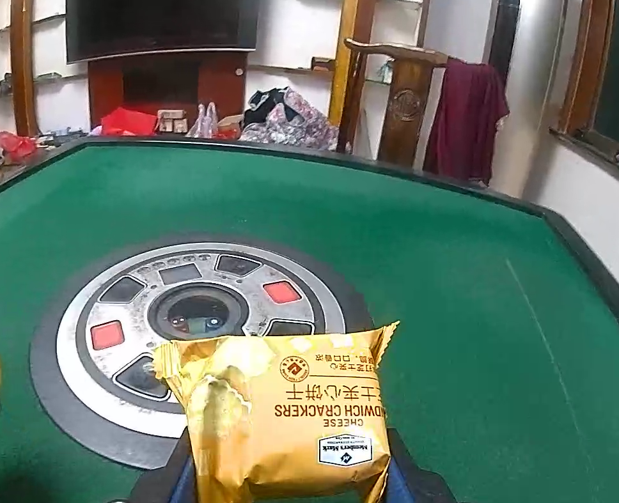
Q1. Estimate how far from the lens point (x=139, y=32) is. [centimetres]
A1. The distance from the camera to point (x=139, y=32) is 189.0 cm.

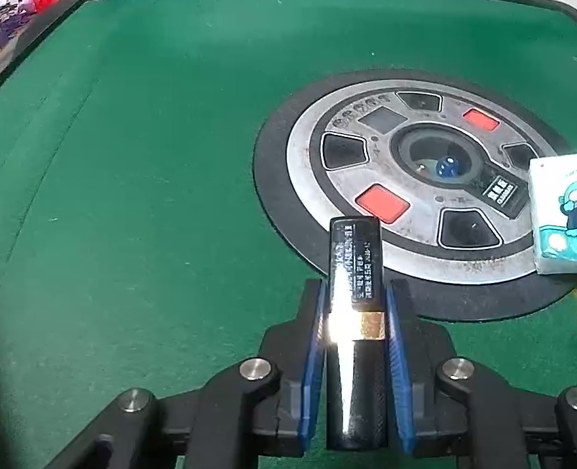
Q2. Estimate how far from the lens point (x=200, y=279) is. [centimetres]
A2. The distance from the camera to point (x=200, y=279) is 18.7 cm.

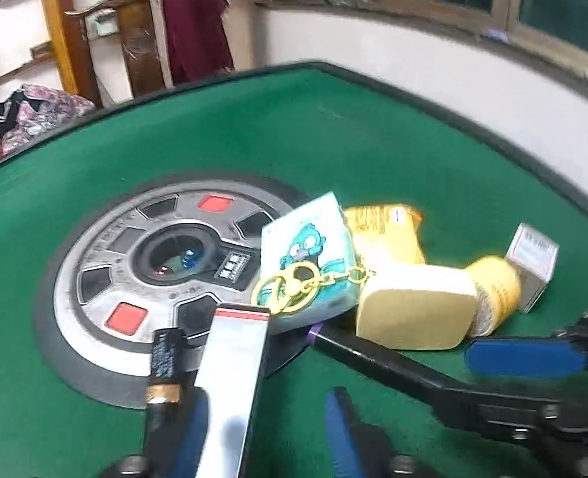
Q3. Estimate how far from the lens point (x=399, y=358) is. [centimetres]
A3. The distance from the camera to point (x=399, y=358) is 16.8 cm.

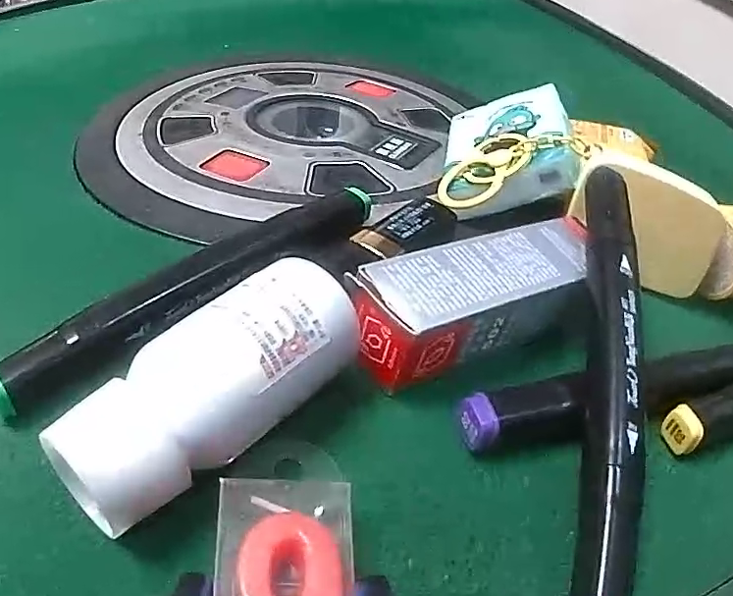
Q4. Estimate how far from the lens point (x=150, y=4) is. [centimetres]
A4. The distance from the camera to point (x=150, y=4) is 50.7 cm.

